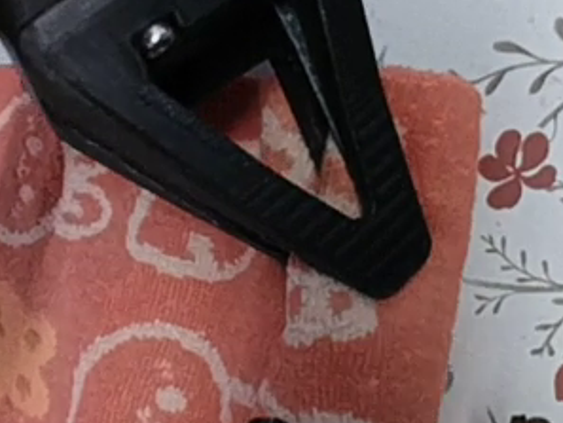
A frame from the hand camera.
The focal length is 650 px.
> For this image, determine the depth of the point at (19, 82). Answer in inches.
about 8.2 inches
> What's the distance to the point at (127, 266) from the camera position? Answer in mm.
about 165 millimetres
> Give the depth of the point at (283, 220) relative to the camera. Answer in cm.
about 11.4 centimetres
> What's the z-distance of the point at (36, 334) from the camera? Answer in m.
about 0.180 metres
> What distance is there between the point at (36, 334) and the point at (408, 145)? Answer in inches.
about 4.8 inches
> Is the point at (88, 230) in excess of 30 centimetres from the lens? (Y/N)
N
